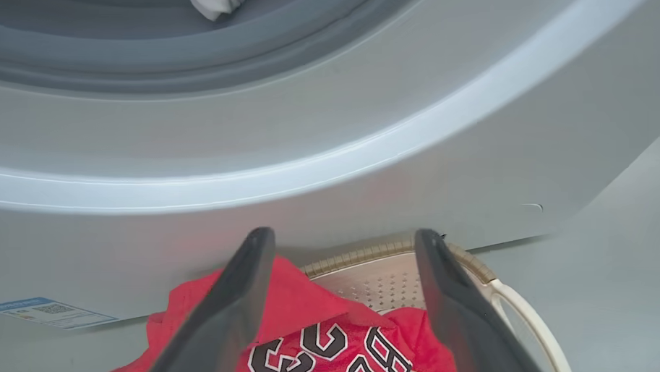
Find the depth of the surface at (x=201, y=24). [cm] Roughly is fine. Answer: The surface at (x=201, y=24) sits about 18 centimetres away.
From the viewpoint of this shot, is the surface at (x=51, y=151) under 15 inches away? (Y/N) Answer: Y
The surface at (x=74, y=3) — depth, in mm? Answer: Its depth is about 181 millimetres.
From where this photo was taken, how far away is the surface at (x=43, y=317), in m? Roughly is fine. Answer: Maybe 0.35 metres.
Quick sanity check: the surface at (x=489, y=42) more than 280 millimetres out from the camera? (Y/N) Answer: N
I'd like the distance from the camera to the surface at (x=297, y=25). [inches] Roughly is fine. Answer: Its depth is about 7 inches.
